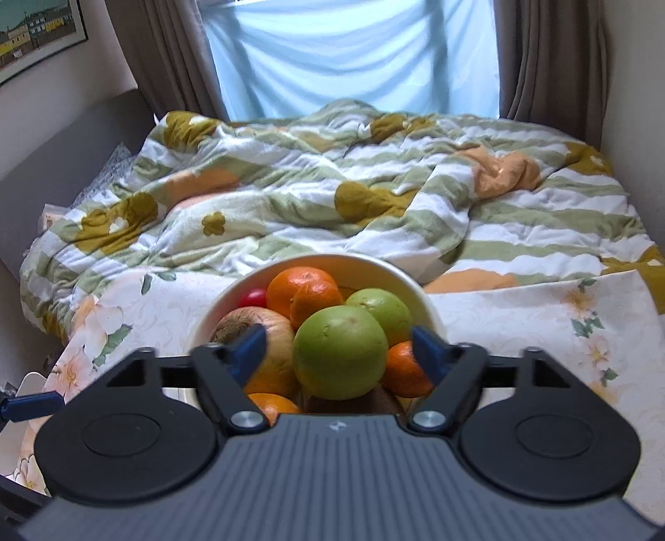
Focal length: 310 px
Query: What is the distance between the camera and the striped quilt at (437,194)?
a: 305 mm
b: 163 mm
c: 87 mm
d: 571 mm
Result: d
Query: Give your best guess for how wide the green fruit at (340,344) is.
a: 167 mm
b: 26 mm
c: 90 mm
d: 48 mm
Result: d
